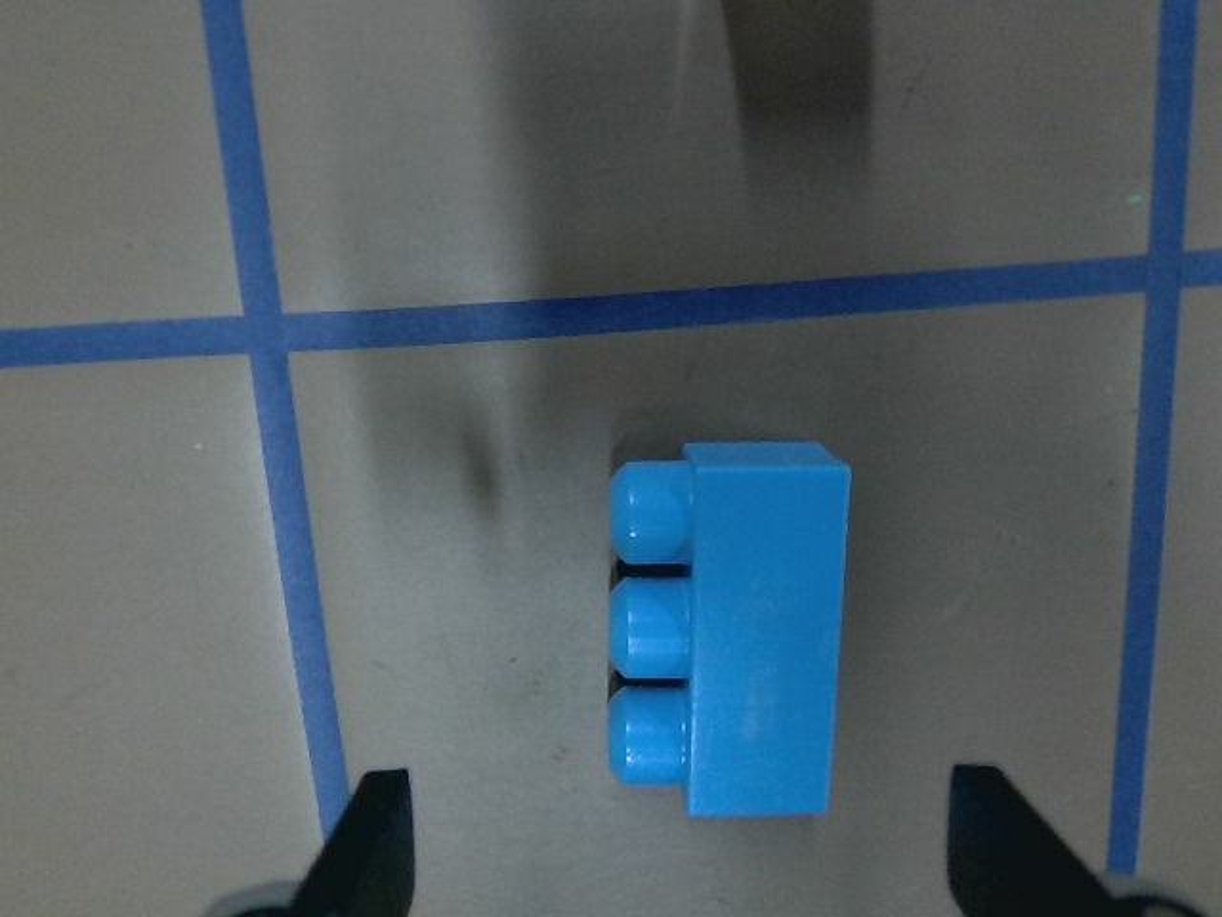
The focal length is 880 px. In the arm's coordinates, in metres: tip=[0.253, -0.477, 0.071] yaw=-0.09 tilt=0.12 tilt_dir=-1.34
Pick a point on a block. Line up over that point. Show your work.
Block: pixel (722, 644)
Going straight down, the gripper lands at: (663, 672)
Gap right in the image ≈ 0.012 m
Gap up in the image ≈ 0.009 m
Image right, in the arm's axes = (cos(yaw), sin(yaw)) = (cos(-0.09), sin(-0.09)) = (0.996, -0.090)
Image up, in the arm's axes = (-sin(yaw), cos(yaw)) = (0.090, 0.996)
Move = gap right * image right + gap up * image up = 0.012 * (0.996, -0.090) + 0.009 * (0.090, 0.996) = (0.013, 0.008) m
New position = tip + move = (0.253, -0.477) + (0.013, 0.008) = (0.266, -0.469) m
Distance to move = sqrt(0.013^2 + 0.008^2) = 0.015 m
Lined up before the move (within 0.02 m)? 0.015 < 0.02, so yes
